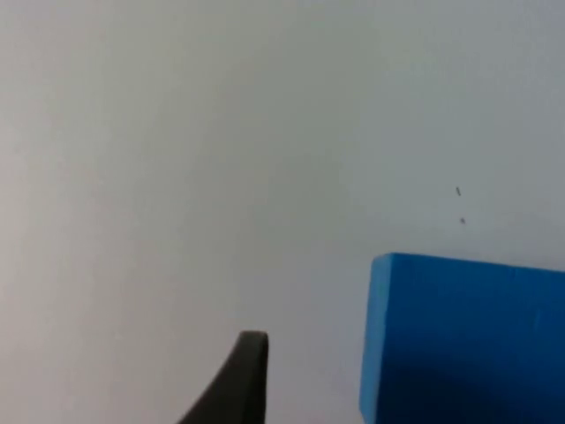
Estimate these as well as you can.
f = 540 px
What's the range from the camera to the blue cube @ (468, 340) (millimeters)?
I'd estimate 139 millimeters.
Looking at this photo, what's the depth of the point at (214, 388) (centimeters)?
The depth is 8.9 centimeters.
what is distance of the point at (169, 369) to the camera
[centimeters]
Roughly 19.8 centimeters from the viewpoint.
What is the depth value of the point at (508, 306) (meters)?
0.140 meters, roughly.
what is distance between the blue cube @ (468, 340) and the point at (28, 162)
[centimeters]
Roughly 17.4 centimeters.
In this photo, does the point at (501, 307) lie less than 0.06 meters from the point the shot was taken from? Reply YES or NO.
NO
